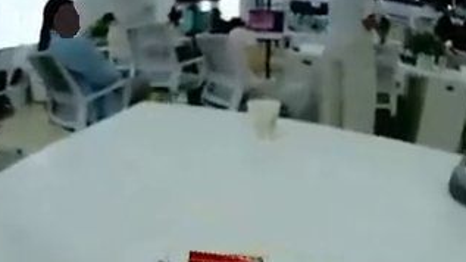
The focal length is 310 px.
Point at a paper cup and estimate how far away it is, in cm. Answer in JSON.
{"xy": [263, 117], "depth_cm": 69.4}
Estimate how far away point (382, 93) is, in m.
2.199
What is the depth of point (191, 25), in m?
3.482
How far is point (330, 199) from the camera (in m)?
0.491
